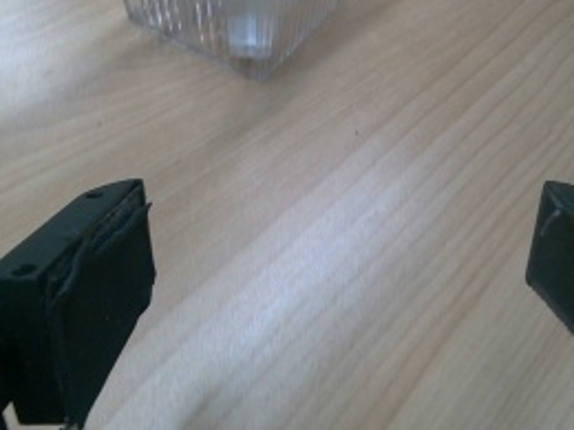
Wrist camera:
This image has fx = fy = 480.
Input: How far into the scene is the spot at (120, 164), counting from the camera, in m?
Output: 0.19 meters.
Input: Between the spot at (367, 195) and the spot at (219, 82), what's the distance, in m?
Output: 0.09 meters.
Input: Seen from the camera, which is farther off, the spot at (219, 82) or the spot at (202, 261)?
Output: The spot at (219, 82).
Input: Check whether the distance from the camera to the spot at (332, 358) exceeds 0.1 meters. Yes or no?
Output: Yes.
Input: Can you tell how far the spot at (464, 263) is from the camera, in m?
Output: 0.18 meters.
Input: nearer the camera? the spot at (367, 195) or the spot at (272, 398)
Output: The spot at (272, 398).
